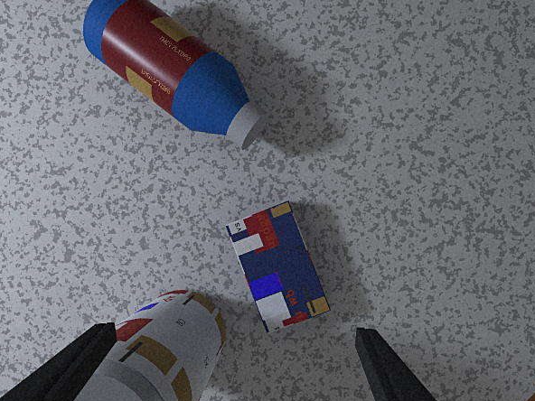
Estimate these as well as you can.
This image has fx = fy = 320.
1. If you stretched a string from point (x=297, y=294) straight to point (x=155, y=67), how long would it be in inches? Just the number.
6.8
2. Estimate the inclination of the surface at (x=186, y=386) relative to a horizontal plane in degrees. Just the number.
90
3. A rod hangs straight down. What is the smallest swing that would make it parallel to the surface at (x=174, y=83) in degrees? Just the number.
68
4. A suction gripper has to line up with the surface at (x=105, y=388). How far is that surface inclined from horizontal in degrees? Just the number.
0
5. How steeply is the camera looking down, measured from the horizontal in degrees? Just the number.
86
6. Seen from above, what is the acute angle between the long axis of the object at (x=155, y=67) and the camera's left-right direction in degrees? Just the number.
38
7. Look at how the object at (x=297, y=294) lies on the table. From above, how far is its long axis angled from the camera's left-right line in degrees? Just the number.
69
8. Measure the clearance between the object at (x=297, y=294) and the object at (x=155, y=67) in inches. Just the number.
1.7
